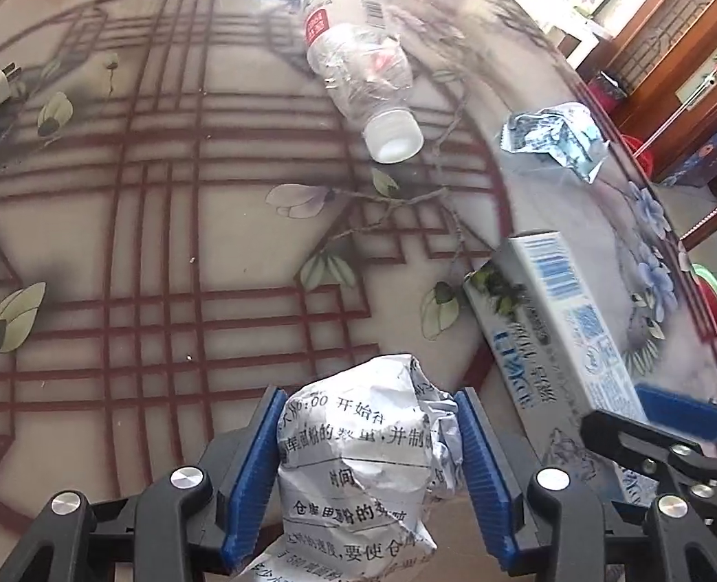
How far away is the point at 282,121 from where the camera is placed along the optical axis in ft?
0.769

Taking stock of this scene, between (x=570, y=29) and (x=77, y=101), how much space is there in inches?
83.06

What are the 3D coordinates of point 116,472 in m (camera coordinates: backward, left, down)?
(-0.132, 0.093, 0.069)

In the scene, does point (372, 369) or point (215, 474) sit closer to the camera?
point (215, 474)

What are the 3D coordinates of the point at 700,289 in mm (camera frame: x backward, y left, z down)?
(-306, -324, -2)

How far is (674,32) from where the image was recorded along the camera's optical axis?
1475 millimetres

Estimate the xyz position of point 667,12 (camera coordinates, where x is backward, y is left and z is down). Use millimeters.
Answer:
(-1468, -1681, -1547)

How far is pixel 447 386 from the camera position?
189mm

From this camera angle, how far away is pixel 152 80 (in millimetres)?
222

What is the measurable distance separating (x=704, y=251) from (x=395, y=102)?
2.544 metres

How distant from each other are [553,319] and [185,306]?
0.157 meters

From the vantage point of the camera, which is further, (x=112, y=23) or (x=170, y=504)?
(x=112, y=23)

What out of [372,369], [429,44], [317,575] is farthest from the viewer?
[429,44]

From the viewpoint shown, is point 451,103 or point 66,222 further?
point 451,103

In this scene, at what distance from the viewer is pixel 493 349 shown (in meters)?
0.202

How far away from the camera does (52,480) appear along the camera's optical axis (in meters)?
0.121

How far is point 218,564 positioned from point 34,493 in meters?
0.121

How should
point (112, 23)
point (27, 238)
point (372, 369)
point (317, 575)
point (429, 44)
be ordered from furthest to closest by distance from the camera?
point (429, 44), point (112, 23), point (27, 238), point (372, 369), point (317, 575)

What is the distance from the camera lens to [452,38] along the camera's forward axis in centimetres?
35.3

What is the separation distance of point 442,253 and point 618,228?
7.17 inches

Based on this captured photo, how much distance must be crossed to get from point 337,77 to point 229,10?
147mm

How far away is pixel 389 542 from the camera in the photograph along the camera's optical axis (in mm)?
87

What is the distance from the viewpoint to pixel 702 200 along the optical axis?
6.959 ft
